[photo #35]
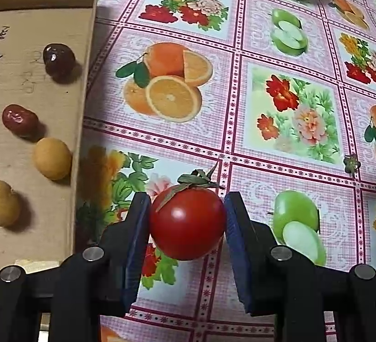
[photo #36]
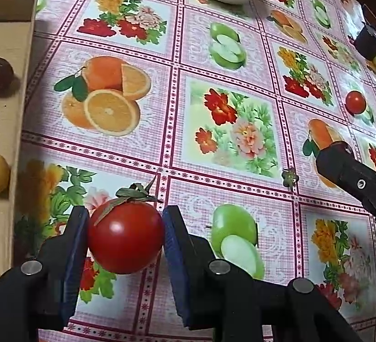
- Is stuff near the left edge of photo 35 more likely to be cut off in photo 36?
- Yes
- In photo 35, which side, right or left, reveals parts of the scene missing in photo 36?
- Left
